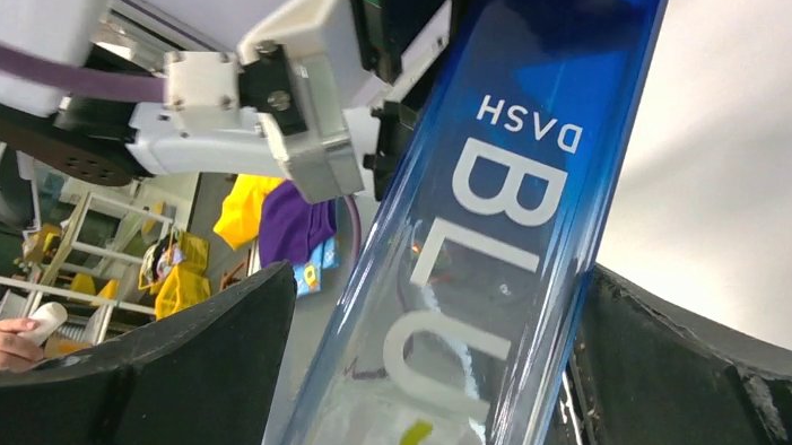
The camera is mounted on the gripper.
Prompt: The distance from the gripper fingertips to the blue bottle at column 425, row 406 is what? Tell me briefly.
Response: That's about 0.045 metres.

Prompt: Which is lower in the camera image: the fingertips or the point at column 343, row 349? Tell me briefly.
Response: The point at column 343, row 349 is lower in the camera image.

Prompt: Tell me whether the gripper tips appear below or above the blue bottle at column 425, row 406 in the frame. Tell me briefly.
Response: The gripper tips appear above the blue bottle at column 425, row 406 in the frame.

